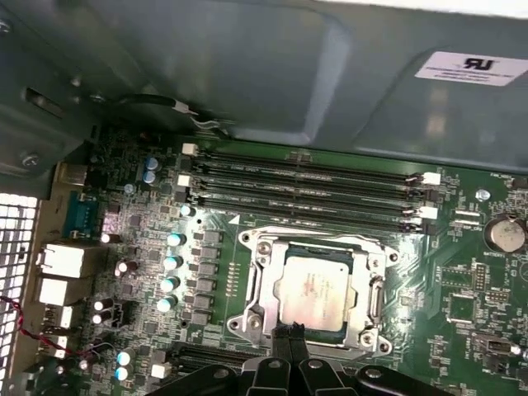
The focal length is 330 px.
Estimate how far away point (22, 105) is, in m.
0.131
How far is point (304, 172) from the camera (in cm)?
21.3
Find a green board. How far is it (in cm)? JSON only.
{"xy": [470, 280], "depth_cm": 20.3}
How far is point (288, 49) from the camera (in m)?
0.112
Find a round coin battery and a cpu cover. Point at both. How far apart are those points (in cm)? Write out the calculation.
Round coin battery: pixel (505, 233), depth ≈ 19.9 cm
Cpu cover: pixel (376, 293), depth ≈ 20.1 cm
Offset across the image ≈ 8.7 cm
Depth offset = 20.1 − 19.9 = 0.2 cm
Distance = √(offset across the image² + depth offset²) = √(8.7² + 0.2²) = 8.7 cm
